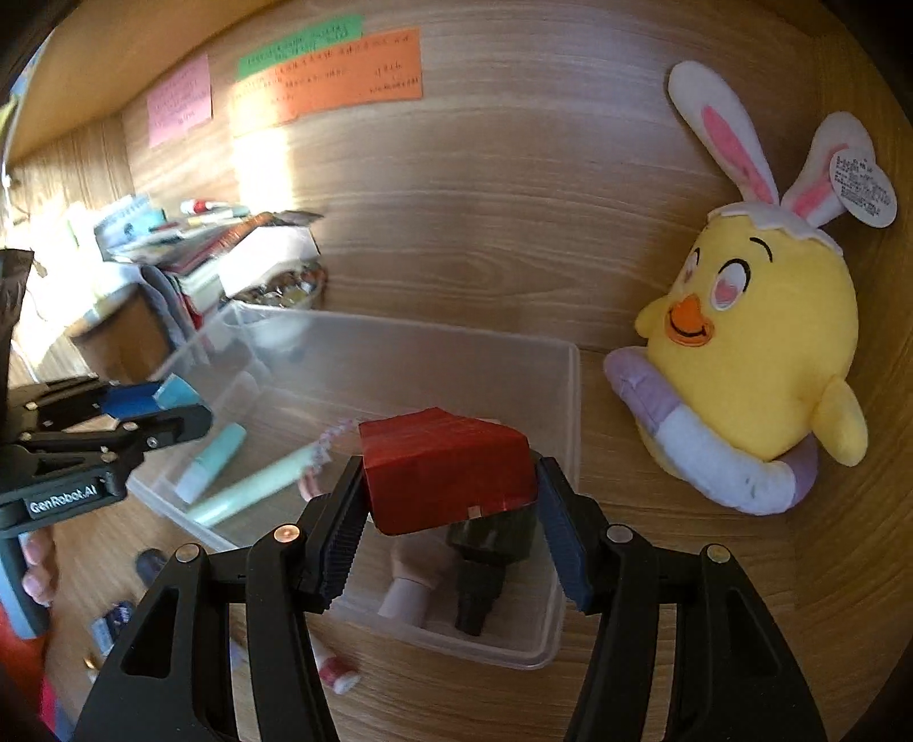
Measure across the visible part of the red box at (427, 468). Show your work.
True span ≈ 5.0 cm
Endpoints: (367, 481), (528, 448)
Span in the image = √((528 − 367)² + (481 − 448)²) = 164 px
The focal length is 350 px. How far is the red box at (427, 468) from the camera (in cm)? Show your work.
Depth = focal length × true span / span in the image = 350 × 5.0 / 164 = 10.7 cm
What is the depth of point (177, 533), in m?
0.171
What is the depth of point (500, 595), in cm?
15.3
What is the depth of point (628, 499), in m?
0.191
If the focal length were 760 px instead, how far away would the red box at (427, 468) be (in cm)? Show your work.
Depth = focal length × true span / span in the image = 760 × 5.0 / 164 = 23.2 cm
